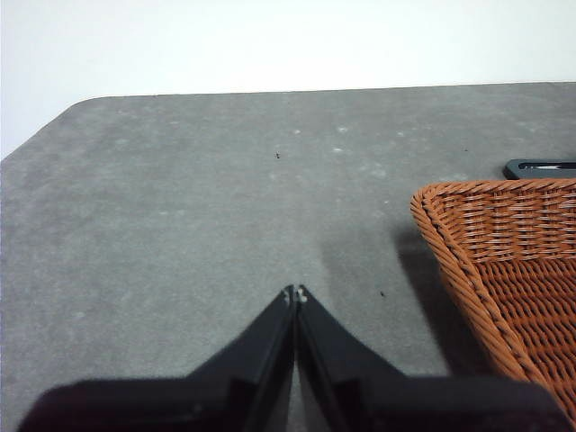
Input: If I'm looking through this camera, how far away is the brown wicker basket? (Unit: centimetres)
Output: 31.6 centimetres.
